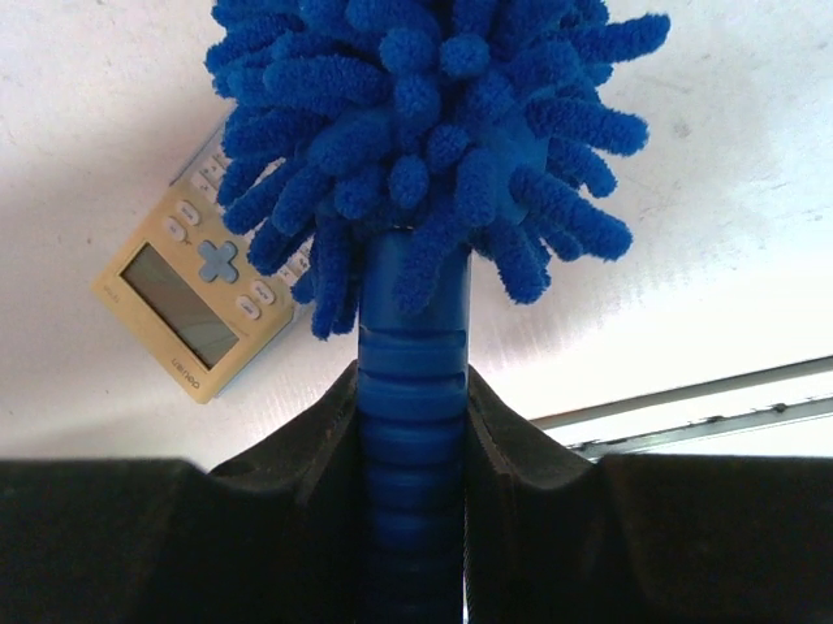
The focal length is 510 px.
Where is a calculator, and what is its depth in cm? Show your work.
Position in the image: (197, 306)
Endpoints: (154, 208), (276, 334)
Apparent span = √((276 - 154)² + (334 - 208)²) = 175 px
Physical span ≈ 7.6 cm
Depth = focal length · physical span / apparent span = 510 · 7.6 / 175 = 22.1 cm
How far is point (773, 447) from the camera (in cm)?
21.1
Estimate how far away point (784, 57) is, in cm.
18.5
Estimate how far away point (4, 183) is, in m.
0.247
